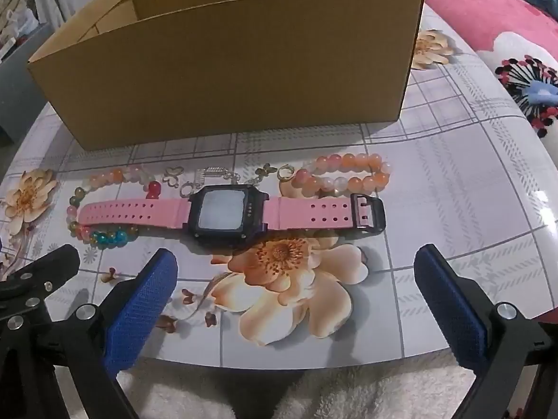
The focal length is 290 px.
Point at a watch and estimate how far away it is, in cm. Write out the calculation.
Pixel: (228, 215)
Edges: (231, 184), (231, 248)
Apparent size = 248 - 184 = 64 px
Real size: about 4.1 cm
Depth = focal length * real size / apparent size = 290 * 4.1 / 64 = 18.6 cm
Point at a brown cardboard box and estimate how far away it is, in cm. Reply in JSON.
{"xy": [300, 34], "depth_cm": 16.2}
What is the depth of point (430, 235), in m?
0.167
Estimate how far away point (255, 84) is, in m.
0.194
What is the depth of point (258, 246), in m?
0.176
